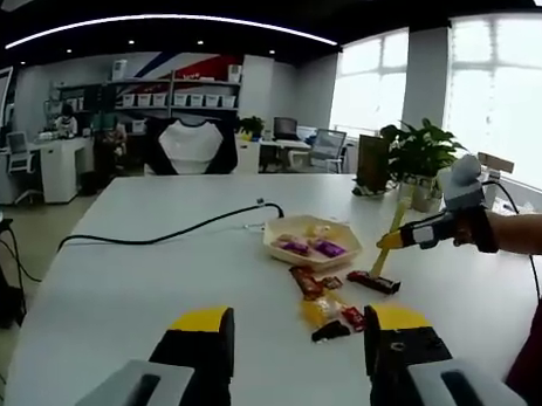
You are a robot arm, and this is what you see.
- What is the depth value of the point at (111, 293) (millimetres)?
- Approx. 307 mm.
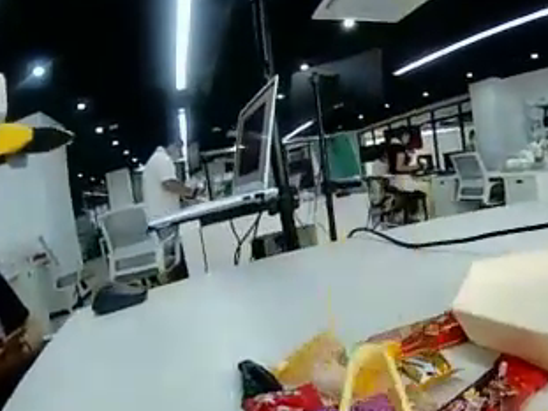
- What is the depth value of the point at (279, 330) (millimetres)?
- Approx. 310 mm.
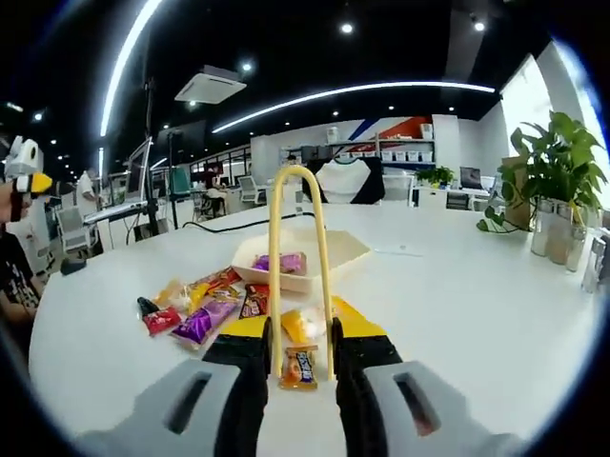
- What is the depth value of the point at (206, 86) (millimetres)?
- Approx. 2256 mm.
